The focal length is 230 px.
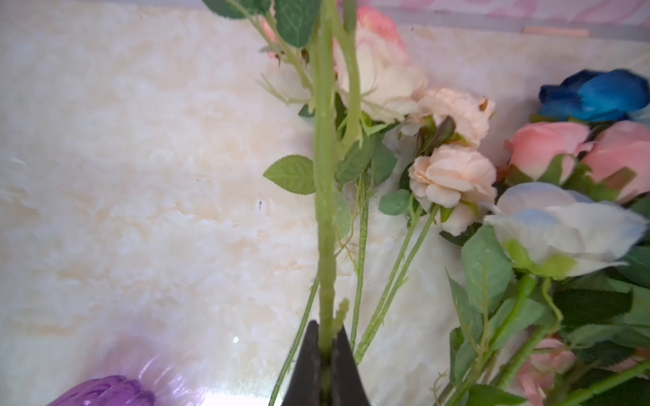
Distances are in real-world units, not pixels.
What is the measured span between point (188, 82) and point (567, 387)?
17.41 inches

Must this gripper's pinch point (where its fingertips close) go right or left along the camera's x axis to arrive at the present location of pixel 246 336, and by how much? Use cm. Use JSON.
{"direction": "left", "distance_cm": 7.3}

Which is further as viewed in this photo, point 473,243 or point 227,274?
point 227,274

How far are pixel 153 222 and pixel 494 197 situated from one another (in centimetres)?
32.3

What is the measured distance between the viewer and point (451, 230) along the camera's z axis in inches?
7.93

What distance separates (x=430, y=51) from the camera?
0.262 m

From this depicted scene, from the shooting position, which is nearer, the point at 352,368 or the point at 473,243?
the point at 352,368

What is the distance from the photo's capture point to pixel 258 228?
0.236 metres

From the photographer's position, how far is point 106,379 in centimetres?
20.0

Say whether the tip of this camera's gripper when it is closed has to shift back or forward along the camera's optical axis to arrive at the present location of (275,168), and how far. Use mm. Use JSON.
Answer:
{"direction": "forward", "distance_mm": 78}

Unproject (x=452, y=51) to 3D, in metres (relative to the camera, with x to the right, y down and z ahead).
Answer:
(0.150, -0.164, 0.262)

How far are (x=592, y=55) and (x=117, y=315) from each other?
1.902 feet

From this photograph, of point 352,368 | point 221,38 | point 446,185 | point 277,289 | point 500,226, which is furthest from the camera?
point 221,38

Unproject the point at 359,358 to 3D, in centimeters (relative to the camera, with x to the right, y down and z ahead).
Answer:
(3.5, 13.9, 21.8)

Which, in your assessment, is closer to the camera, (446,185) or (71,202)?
(446,185)

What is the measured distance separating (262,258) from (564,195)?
0.241 metres

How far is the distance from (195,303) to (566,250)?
297 millimetres

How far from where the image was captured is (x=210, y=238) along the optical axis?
0.772 ft

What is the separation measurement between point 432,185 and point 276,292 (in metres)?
0.173

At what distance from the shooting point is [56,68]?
26.3 cm

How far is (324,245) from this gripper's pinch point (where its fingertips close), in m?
0.045

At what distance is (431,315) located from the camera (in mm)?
223

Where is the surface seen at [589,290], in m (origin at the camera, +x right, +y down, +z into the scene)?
(0.206, 0.062, 0.174)

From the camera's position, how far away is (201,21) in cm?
27.0

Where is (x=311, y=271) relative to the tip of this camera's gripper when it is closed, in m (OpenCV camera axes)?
(-0.010, 0.014, 0.136)

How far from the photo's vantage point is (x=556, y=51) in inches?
10.31

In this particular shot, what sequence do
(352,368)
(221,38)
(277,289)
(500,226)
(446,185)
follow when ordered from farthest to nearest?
1. (221,38)
2. (277,289)
3. (446,185)
4. (500,226)
5. (352,368)
